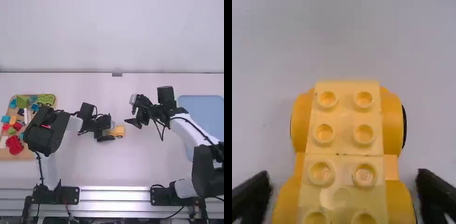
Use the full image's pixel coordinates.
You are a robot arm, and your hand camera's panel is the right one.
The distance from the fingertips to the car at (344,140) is 3.2 cm.
